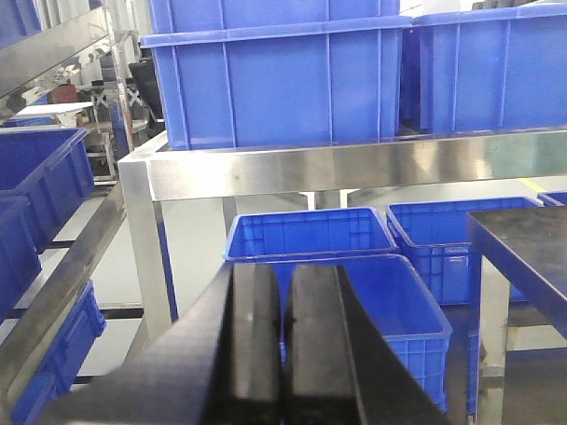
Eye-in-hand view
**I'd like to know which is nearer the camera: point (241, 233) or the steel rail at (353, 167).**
The steel rail at (353, 167).

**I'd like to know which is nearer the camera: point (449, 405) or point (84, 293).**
Point (449, 405).

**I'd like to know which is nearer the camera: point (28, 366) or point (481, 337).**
Point (481, 337).

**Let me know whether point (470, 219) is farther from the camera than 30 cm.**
Yes.

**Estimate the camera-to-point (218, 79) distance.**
61.4 cm.

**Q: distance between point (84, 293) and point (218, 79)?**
84.0 cm.

